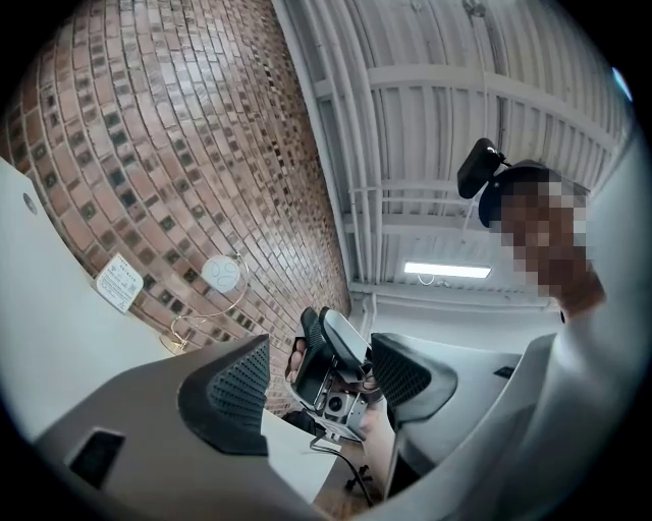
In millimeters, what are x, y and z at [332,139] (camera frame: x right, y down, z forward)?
(107, -1480, 1647)

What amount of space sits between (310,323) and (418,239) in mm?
2556

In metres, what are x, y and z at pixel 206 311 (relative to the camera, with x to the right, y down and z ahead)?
(-0.491, 0.226, 0.531)

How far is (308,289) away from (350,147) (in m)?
1.443

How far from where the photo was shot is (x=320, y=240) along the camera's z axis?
151.4 cm

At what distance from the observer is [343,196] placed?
217.0cm

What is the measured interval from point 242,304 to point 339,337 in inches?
28.37

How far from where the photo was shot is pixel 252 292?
772 millimetres

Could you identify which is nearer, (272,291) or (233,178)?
(233,178)

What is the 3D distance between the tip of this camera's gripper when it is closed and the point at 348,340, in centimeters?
7.6

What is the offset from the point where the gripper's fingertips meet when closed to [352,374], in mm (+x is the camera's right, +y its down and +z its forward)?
(29, 99, 59)

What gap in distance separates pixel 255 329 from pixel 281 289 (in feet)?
1.021

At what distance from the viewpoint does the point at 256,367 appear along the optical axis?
84 mm

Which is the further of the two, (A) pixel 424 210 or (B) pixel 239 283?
(A) pixel 424 210

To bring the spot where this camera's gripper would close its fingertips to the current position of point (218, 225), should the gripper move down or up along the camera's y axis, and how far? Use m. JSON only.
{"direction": "up", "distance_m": 0.190}

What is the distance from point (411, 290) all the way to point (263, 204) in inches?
109.66

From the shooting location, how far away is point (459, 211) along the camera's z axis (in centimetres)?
165.5

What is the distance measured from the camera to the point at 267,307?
35.16 inches

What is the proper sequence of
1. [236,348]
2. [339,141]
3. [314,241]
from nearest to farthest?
[236,348] → [314,241] → [339,141]

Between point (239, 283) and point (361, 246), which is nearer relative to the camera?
point (239, 283)

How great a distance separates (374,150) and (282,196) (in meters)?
1.027

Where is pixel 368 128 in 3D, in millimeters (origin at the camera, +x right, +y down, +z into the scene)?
(407, -1195, 1143)

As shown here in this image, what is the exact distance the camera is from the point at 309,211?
4.113 feet

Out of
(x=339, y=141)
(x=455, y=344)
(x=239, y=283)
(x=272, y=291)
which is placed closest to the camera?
(x=239, y=283)

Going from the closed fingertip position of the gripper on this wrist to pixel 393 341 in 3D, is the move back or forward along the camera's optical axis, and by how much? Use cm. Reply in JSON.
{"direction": "back", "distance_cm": 1.8}

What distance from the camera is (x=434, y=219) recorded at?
6.017ft

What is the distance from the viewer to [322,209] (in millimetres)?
1490
